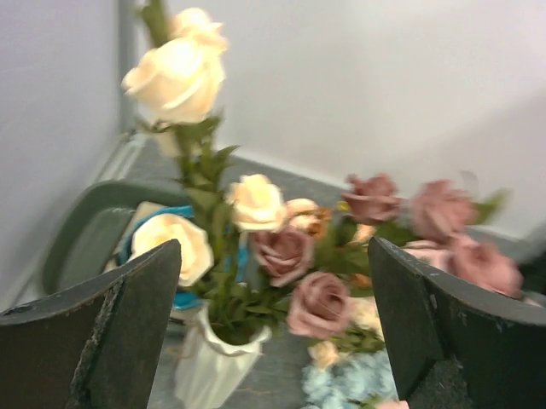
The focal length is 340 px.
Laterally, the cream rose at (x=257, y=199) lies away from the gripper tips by 1.3 cm to the left.
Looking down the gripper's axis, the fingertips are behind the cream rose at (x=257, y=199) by 8.1 cm.
